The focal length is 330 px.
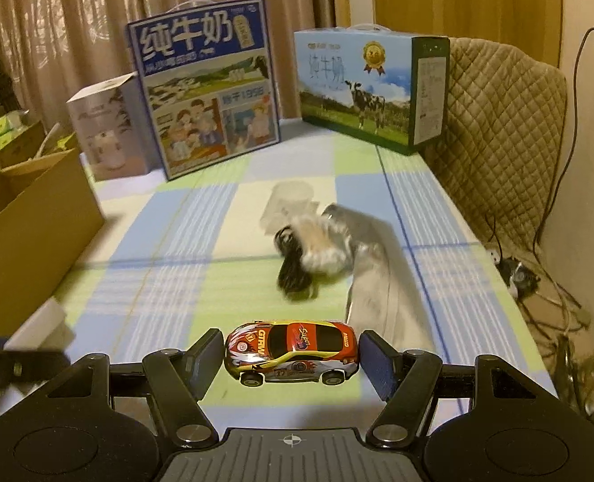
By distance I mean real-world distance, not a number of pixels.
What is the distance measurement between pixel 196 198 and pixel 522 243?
832 millimetres

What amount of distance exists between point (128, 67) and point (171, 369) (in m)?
1.764

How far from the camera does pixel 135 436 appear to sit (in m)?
0.050

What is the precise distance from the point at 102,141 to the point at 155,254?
1.006 feet

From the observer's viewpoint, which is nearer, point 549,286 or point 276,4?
point 549,286

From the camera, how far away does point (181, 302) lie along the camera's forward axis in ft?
1.058

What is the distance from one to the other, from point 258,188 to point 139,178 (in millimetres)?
251

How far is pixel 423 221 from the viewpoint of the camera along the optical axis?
389 mm

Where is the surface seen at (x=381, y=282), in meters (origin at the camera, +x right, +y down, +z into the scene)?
(0.065, 0.032, 0.252)

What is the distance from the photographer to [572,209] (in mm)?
636

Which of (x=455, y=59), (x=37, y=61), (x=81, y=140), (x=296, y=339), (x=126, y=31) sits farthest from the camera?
(x=37, y=61)

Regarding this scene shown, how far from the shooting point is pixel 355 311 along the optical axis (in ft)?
0.767

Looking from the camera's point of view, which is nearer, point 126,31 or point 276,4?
point 126,31

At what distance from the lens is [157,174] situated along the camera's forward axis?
566mm

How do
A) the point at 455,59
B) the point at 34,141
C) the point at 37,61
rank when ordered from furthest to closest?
the point at 37,61
the point at 34,141
the point at 455,59

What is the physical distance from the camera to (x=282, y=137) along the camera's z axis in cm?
63.3

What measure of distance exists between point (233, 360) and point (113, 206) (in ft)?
1.562

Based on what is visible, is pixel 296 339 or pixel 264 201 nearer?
pixel 296 339

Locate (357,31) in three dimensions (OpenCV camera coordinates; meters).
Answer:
(0.104, -0.358, 0.484)

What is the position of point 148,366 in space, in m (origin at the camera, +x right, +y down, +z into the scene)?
(-0.041, 0.035, 0.082)

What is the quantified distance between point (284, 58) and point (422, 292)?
136.8 centimetres

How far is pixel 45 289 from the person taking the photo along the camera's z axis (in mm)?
327

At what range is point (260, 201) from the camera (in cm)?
45.5
